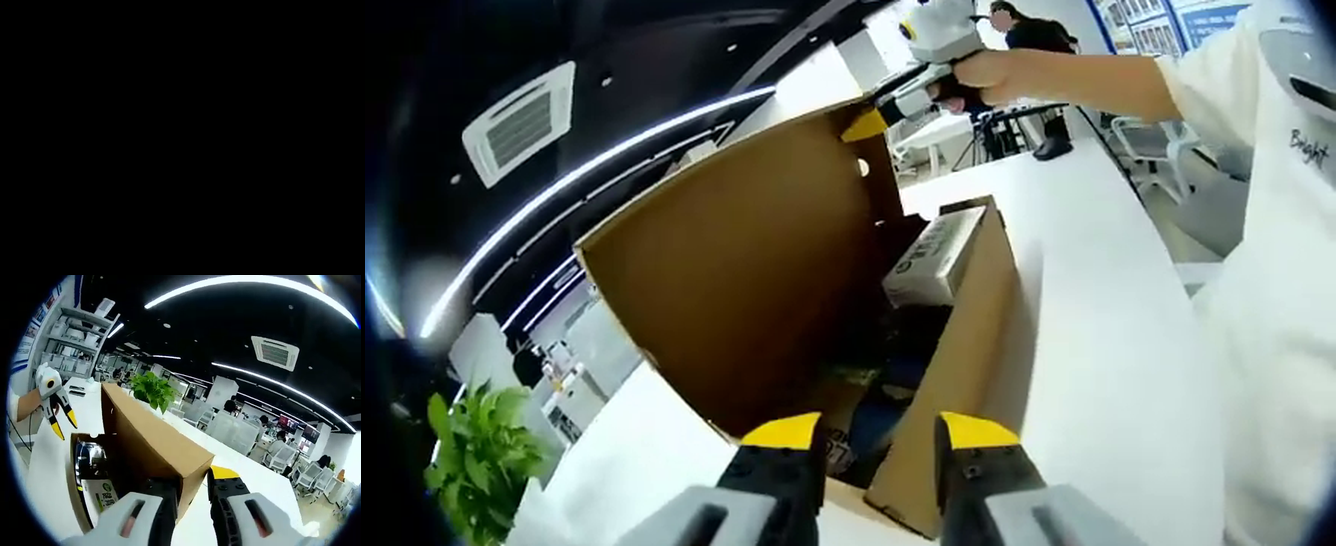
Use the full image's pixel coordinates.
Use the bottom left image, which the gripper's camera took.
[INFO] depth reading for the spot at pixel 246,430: 0.98 m
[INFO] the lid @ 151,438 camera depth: 0.10 m
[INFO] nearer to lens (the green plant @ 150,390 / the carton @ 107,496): the carton
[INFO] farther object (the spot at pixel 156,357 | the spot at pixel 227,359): the spot at pixel 156,357
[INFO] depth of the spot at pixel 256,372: 3.23 m
